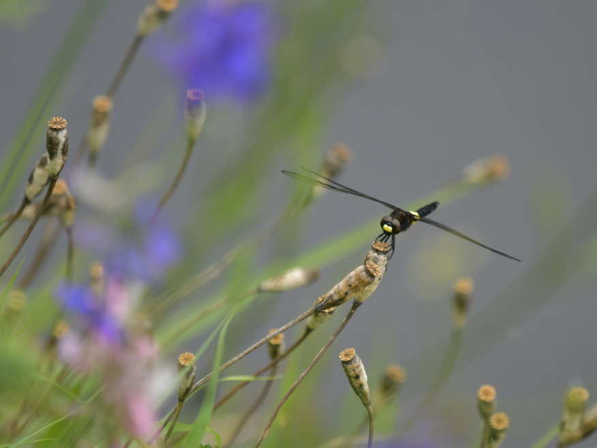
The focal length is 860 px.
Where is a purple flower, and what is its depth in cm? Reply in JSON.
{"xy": [95, 310], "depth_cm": 22.2}
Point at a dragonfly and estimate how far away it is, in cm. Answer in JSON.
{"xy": [396, 214], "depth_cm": 24.5}
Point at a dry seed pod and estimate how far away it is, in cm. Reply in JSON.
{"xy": [356, 374], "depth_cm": 18.1}
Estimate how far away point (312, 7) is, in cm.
32.8
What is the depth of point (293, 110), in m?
0.31
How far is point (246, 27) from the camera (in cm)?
30.5
